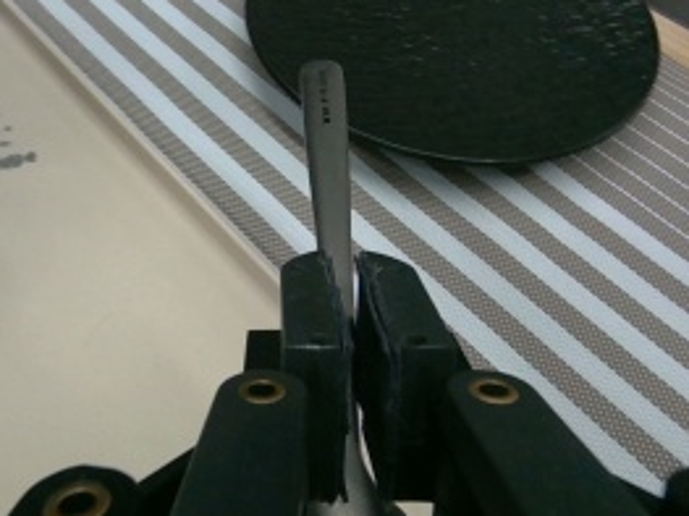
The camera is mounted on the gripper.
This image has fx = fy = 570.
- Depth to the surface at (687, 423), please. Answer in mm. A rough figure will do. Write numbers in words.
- two hundred nineteen millimetres
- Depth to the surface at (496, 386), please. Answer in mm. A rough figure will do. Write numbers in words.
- seventy-one millimetres
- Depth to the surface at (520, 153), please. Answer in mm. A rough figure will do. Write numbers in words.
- two hundred fifty millimetres
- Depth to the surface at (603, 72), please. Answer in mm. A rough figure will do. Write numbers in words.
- two hundred eighty-nine millimetres
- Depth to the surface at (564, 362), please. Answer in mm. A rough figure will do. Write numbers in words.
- two hundred twenty-six millimetres
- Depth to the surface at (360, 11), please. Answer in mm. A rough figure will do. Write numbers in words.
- three hundred ten millimetres
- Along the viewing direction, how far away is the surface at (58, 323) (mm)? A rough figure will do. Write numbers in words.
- two hundred eight millimetres
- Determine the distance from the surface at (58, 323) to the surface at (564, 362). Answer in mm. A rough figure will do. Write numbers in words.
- one hundred ninety-four millimetres
